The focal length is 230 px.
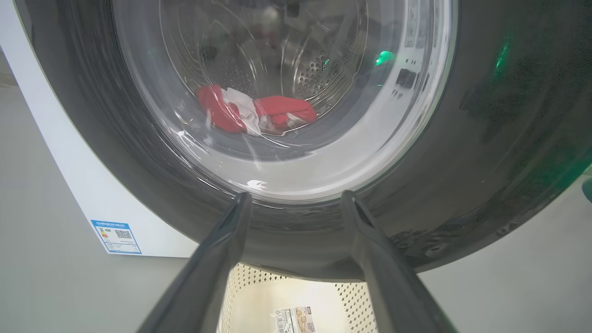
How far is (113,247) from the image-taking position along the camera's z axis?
43.7 centimetres

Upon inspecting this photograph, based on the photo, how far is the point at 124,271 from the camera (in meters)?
0.45

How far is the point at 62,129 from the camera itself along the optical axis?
11.22 inches

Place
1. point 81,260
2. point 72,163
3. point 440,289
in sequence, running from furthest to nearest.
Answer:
point 440,289 → point 81,260 → point 72,163

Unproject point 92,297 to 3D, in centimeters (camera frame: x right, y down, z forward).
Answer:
(-37.4, 22.0, 39.7)

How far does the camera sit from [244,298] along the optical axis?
478 millimetres

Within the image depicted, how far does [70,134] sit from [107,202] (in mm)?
124

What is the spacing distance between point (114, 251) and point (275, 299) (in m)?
0.35

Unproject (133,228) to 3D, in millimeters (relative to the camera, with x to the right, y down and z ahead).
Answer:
(-296, 93, 406)

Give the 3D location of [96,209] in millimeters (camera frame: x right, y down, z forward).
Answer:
(-338, 54, 373)

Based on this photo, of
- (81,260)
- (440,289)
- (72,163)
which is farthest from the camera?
(440,289)

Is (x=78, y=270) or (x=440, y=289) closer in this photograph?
(x=78, y=270)

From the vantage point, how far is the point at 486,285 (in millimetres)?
695

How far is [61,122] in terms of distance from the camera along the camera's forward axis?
0.28 m

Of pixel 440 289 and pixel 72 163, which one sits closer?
pixel 72 163

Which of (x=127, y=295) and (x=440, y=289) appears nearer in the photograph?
(x=127, y=295)

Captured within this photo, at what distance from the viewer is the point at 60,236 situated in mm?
453

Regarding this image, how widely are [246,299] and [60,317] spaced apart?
1.053ft

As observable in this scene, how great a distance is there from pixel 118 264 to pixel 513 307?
1.08 m

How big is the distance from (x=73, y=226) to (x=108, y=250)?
0.395 feet

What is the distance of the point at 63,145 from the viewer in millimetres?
299

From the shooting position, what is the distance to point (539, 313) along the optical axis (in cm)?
66.5
